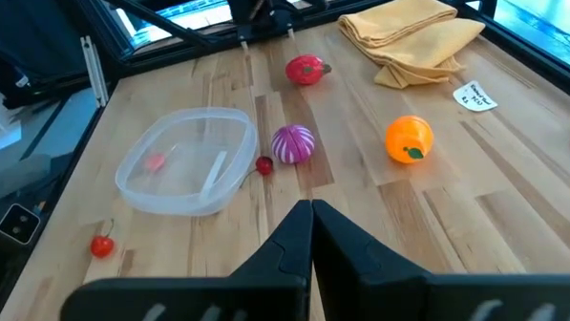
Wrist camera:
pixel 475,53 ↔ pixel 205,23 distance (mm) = 630
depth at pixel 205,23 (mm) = 812
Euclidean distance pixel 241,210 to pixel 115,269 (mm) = 157
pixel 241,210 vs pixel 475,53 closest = pixel 241,210
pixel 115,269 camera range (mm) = 353
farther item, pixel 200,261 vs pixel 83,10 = pixel 83,10
